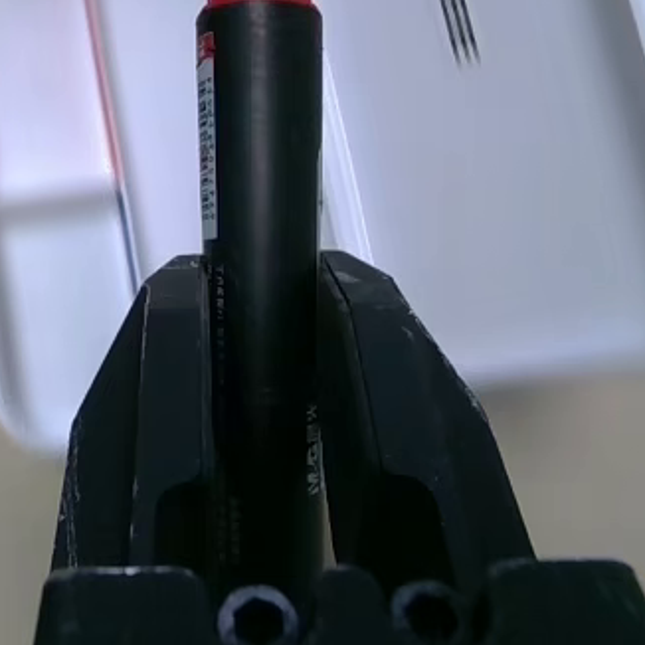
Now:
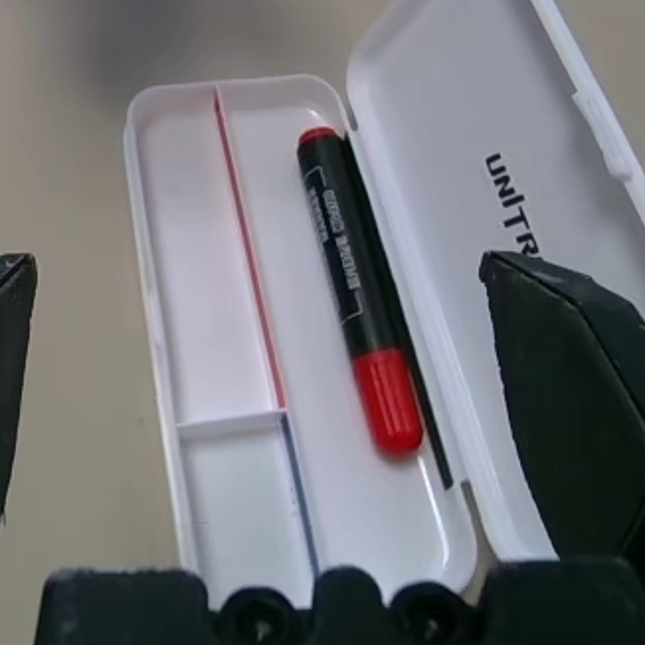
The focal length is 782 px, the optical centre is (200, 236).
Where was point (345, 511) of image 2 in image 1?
hidden
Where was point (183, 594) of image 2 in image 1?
on the gripper
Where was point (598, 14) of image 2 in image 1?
out of view
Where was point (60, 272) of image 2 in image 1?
out of view
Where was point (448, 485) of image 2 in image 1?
hidden
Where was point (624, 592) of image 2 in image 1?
on the gripper
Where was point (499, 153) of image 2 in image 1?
out of view
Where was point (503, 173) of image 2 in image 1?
out of view
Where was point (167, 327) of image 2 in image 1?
out of view
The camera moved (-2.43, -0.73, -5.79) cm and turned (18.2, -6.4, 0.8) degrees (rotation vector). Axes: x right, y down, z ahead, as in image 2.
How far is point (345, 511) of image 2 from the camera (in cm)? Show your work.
Match in image 1: hidden, so can't triangulate
Depth ≈ 23.4 cm
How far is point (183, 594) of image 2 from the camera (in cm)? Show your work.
Match in image 1: it moves with the camera, so can't triangulate
Depth ≈ 6.2 cm
